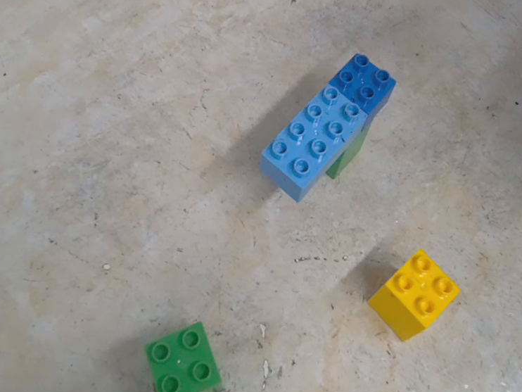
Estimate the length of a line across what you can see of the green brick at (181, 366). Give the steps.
True size ≈ 3.1 cm
Edge pixels: (153, 376), (213, 356)
Apparent size = √((213 - 153)² + (376 - 356)²) = 63 px
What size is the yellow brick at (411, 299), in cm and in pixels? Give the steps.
True size ≈ 4.4 cm
Edge pixels: (387, 324), (441, 270)
Apparent size = √((441 - 387)² + (324 - 270)²) = 76 px
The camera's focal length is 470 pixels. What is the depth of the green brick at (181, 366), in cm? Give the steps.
Distance = focal length · true size / apparent size = 470 · 3.1 / 63 = 23.1 cm
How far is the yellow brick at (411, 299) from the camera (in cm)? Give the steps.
Distance = focal length · true size / apparent size = 470 · 4.4 / 76 = 27.2 cm
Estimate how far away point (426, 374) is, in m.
0.28
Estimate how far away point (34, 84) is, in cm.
33.7
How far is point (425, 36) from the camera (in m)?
0.39
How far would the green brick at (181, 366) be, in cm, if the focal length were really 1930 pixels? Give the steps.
Distance = focal length · true size / apparent size = 1930 · 3.1 / 63 = 95.0 cm
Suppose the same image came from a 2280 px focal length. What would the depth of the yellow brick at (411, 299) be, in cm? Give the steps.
Distance = focal length · true size / apparent size = 2280 · 4.4 / 76 = 132.0 cm
